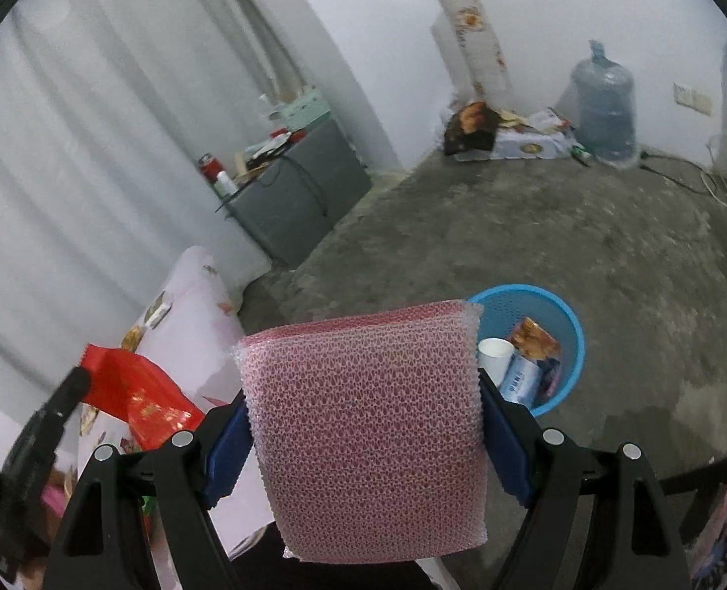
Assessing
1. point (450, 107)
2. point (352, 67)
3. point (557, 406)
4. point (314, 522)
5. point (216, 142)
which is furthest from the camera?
point (450, 107)

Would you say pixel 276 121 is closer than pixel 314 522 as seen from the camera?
No

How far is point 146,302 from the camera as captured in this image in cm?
105.8

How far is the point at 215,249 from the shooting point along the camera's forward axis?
1175 millimetres

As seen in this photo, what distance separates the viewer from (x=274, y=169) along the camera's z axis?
1.046 meters

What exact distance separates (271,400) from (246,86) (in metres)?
1.477

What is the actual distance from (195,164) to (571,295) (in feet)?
4.488

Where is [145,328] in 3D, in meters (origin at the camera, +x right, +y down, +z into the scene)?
(-0.494, 0.075, 0.561)

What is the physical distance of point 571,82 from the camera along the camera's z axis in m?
0.796

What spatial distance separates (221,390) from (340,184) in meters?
1.110

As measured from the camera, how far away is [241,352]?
3.70 inches

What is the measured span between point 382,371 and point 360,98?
1293 mm

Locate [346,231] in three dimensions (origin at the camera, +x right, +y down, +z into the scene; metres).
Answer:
(-0.071, -0.266, 1.263)

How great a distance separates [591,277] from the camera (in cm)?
63.7

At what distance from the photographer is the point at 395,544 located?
7.8 centimetres

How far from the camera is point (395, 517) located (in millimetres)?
79

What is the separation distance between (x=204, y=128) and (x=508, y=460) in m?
1.426

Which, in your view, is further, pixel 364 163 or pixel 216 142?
pixel 364 163

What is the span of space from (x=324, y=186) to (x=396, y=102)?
1.657 feet

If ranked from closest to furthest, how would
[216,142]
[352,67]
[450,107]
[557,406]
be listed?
[557,406]
[352,67]
[216,142]
[450,107]

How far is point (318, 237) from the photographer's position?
128.8 cm

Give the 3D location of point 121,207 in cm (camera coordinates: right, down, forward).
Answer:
(-91.8, -33.2, 85.0)
